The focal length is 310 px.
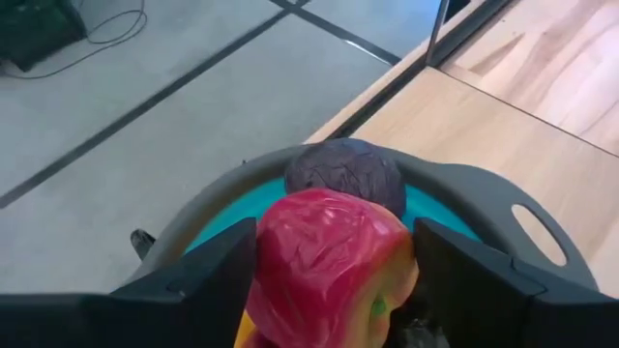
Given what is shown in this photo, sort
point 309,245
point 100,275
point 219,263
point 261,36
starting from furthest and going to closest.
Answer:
point 261,36, point 100,275, point 309,245, point 219,263

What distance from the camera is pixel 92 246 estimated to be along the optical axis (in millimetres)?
1254

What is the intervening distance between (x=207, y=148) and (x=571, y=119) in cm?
135.1

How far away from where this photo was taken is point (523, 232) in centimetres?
15.7

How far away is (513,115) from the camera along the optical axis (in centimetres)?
29.0

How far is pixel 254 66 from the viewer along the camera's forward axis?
1713mm

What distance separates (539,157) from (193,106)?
159.0 cm

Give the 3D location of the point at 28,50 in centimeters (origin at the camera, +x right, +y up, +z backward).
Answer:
(-167.7, 75.2, -184.0)

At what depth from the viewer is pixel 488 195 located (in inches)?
6.56

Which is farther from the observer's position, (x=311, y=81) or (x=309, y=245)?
(x=311, y=81)

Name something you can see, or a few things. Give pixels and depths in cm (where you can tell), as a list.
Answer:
- dark purple fruit [348,172]
- bowl [484,194]: 16.7 cm

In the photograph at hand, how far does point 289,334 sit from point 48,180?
5.992 ft

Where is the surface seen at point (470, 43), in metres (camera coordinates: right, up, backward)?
(0.211, 0.177, -0.413)

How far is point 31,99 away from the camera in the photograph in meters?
1.77

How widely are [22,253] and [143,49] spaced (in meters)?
1.26

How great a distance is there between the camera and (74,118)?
1648mm

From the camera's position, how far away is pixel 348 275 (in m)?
0.09

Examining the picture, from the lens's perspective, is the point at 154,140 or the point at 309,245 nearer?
the point at 309,245
